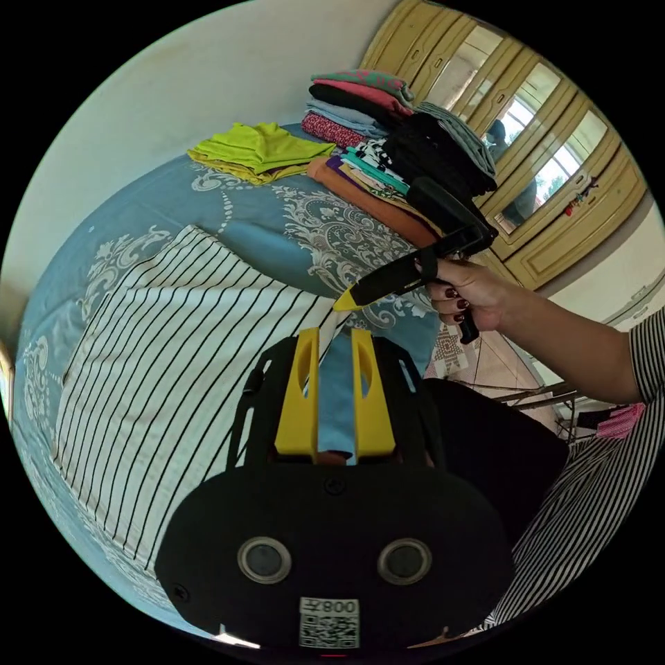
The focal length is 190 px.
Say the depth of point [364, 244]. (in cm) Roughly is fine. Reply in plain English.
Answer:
From the viewpoint of this photo, point [364, 244] is 61 cm away.
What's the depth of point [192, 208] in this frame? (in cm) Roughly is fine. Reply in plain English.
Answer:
Relative to the camera, point [192, 208] sits at a depth of 50 cm.
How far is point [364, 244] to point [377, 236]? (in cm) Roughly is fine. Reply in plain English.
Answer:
Going straight from point [364, 244] to point [377, 236] covers 9 cm.
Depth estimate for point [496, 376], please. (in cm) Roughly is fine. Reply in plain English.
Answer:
Looking through the camera, point [496, 376] is about 195 cm away.
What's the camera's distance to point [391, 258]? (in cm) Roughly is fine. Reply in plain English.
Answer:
The estimated depth of point [391, 258] from the camera is 62 cm.
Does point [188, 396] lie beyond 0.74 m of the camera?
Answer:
Nope
